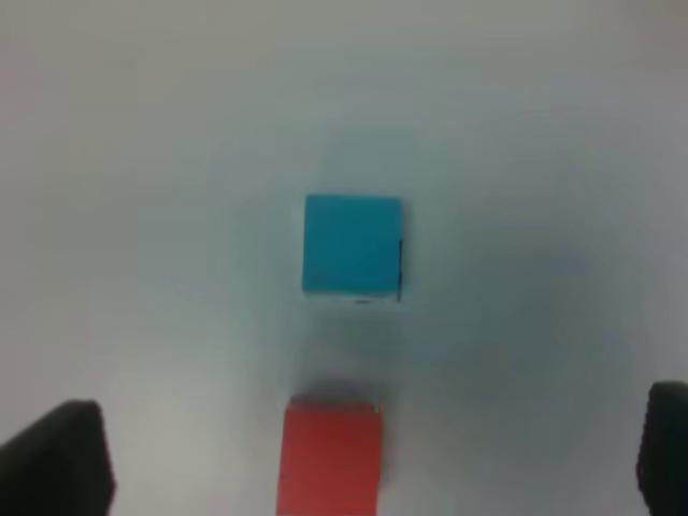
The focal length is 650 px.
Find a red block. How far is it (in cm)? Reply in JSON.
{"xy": [330, 440], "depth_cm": 26.7}
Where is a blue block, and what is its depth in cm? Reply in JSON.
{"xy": [352, 246], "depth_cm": 28.1}
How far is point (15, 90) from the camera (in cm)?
32.2
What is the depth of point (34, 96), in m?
0.322
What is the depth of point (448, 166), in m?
0.326
